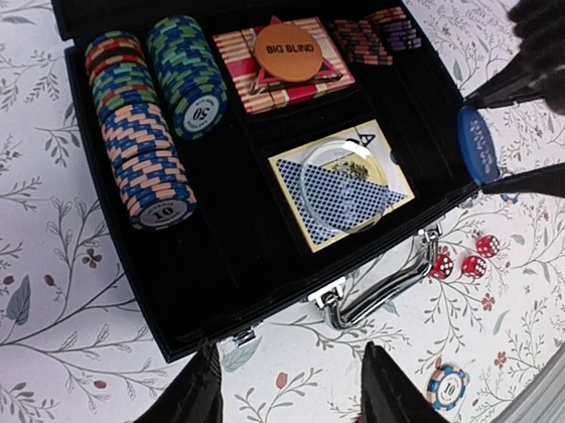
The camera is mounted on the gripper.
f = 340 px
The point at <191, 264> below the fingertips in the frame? no
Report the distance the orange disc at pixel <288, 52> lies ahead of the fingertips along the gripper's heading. 174 millimetres
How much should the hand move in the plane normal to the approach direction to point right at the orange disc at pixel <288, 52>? left by 3 millimetres / up by 75 millimetres
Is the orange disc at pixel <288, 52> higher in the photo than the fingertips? yes
